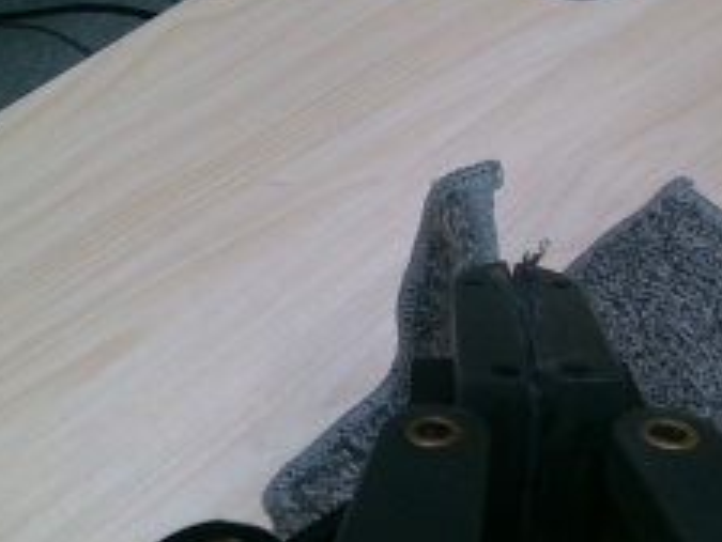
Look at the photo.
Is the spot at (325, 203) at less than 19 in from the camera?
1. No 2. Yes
2
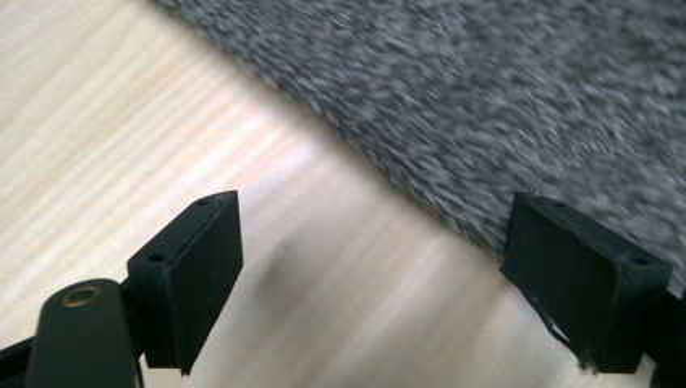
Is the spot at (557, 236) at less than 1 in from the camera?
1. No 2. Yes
1
